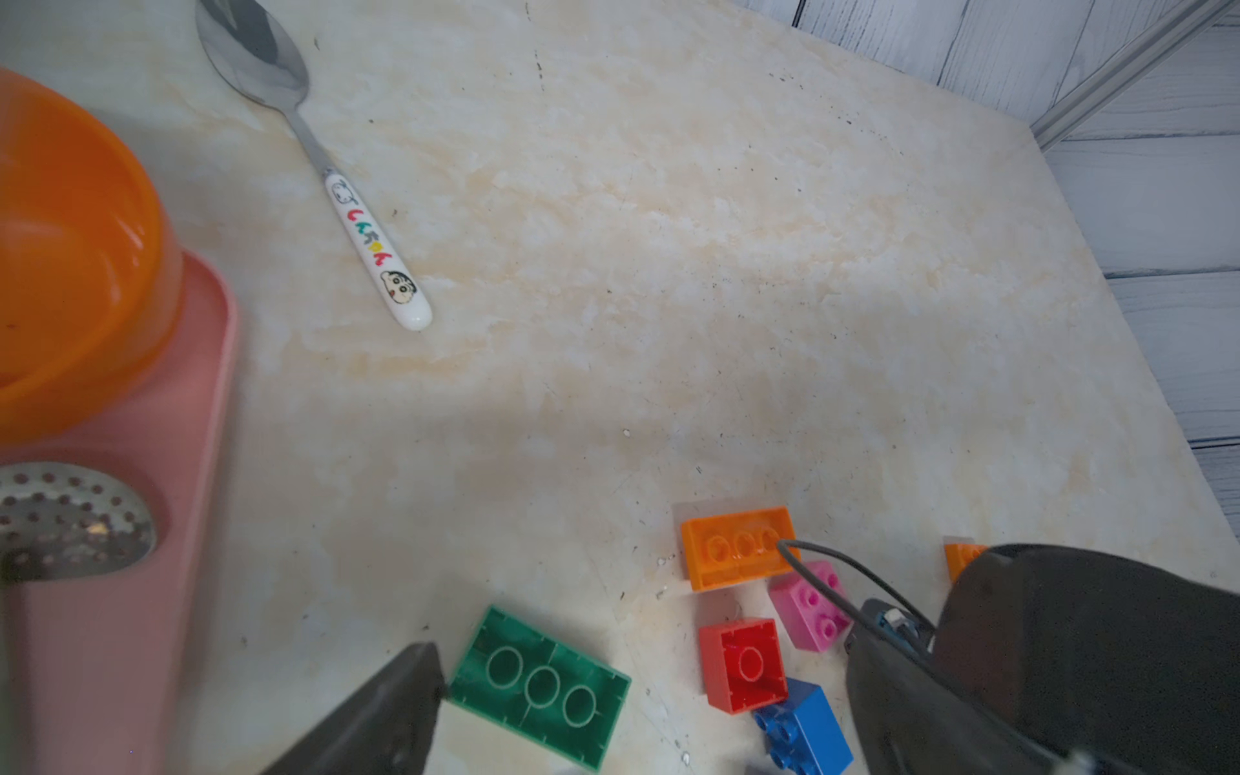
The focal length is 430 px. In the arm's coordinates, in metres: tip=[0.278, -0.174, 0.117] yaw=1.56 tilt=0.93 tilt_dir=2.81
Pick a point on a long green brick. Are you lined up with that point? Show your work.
Long green brick: pixel (541, 685)
Going straight down, the gripper lands at: (548, 634)
Gap right in the picture ≈ 0.000 m
Gap up in the picture ≈ -0.017 m
Picture right, in the arm's axes = (cos(yaw), sin(yaw)) = (cos(1.56), sin(1.56)) = (0.011, 1.000)
Picture up, in the arm's axes = (-sin(yaw), cos(yaw)) = (-1.000, 0.011)
Move = gap right × picture right + gap up × picture up = 0.000 × (0.011, 1.000) + (-0.017) × (-1.000, 0.011) = (0.017, 0.000) m
Target = tip + move = (0.278, -0.174) + (0.017, 0.000) = (0.295, -0.174) m
Length of the move = √(0.017² + 0.000²) = 0.017 m
Lined up (within 0.02 m)? 0.017 < 0.02, so yes
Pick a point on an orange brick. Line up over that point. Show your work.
Orange brick: pixel (735, 546)
Going straight down, the gripper lands at: (548, 634)
Gap right in the picture ≈ 0.091 m
Gap up in the picture ≈ 0.035 m
Picture right, in the arm's axes = (cos(yaw), sin(yaw)) = (cos(1.56), sin(1.56)) = (0.011, 1.000)
Picture up, in the arm's axes = (-sin(yaw), cos(yaw)) = (-1.000, 0.011)
Move = gap right × picture right + gap up × picture up = 0.091 × (0.011, 1.000) + 0.035 × (-1.000, 0.011) = (-0.034, 0.091) m
Target = tip + move = (0.278, -0.174) + (-0.034, 0.091) = (0.244, -0.083) m
Length of the move = √((-0.034)² + 0.091²) = 0.097 m
Lined up before moving (within 0.02 m)? 0.097 ≥ 0.02, so no
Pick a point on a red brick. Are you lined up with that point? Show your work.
Red brick: pixel (741, 664)
Going straight down, the gripper lands at: (548, 634)
Gap right in the picture ≈ 0.090 m
Gap up in the picture ≈ -0.014 m
Picture right, in the arm's axes = (cos(yaw), sin(yaw)) = (cos(1.56), sin(1.56)) = (0.011, 1.000)
Picture up, in the arm's axes = (-sin(yaw), cos(yaw)) = (-1.000, 0.011)
Move = gap right × picture right + gap up × picture up = 0.090 × (0.011, 1.000) + (-0.014) × (-1.000, 0.011) = (0.015, 0.090) m
Target = tip + move = (0.278, -0.174) + (0.015, 0.090) = (0.293, -0.084) m
Length of the move = √(0.015² + 0.090²) = 0.091 m
Lined up (within 0.02 m)? 0.091 ≥ 0.02, so no
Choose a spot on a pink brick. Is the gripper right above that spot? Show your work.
Pink brick: pixel (809, 615)
Going straight down, the gripper lands at: (548, 634)
Gap right in the picture ≈ 0.132 m
Gap up in the picture ≈ 0.005 m
Picture right, in the arm's axes = (cos(yaw), sin(yaw)) = (cos(1.56), sin(1.56)) = (0.011, 1.000)
Picture up, in the arm's axes = (-sin(yaw), cos(yaw)) = (-1.000, 0.011)
Move = gap right × picture right + gap up × picture up = 0.132 × (0.011, 1.000) + 0.005 × (-1.000, 0.011) = (-0.004, 0.132) m
Target = tip + move = (0.278, -0.174) + (-0.004, 0.132) = (0.274, -0.042) m
Length of the move = √((-0.004)² + 0.132²) = 0.132 m
Lined up (within 0.02 m)? 0.132 ≥ 0.02, so no
